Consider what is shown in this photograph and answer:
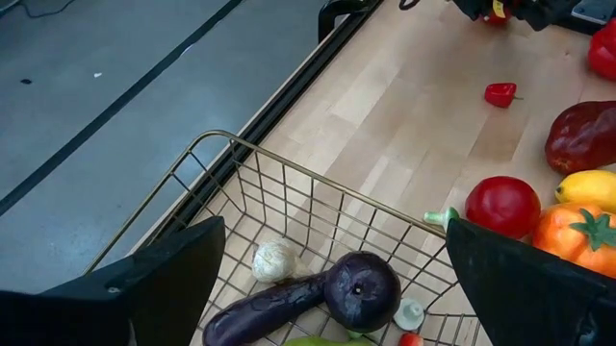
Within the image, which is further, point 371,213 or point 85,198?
point 85,198

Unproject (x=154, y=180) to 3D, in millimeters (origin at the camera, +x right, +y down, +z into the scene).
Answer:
(-696, 18, 1380)

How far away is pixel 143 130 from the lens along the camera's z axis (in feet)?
4.939

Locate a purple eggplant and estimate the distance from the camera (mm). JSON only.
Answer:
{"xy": [279, 303], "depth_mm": 295}

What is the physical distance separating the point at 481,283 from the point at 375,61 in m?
0.453

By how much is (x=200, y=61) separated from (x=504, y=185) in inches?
67.17

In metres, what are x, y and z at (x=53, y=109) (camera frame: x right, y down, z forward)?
(-1.337, -0.349, 1.600)

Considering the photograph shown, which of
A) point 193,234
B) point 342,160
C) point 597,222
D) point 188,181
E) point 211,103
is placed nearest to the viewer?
point 193,234

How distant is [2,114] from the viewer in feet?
5.261

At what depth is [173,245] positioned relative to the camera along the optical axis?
3.07 inches

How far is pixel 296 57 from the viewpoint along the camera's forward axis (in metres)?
1.654

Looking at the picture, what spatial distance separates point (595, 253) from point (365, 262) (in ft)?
0.690

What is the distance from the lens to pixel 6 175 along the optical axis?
1.436 m

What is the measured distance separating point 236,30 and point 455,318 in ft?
6.112

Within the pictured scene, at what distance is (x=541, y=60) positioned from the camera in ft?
1.544

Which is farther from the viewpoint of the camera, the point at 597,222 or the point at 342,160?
the point at 342,160

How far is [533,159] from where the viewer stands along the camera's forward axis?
0.393 meters

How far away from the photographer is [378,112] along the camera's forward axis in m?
0.439

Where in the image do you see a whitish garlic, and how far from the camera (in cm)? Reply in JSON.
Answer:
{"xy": [273, 258], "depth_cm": 31.1}
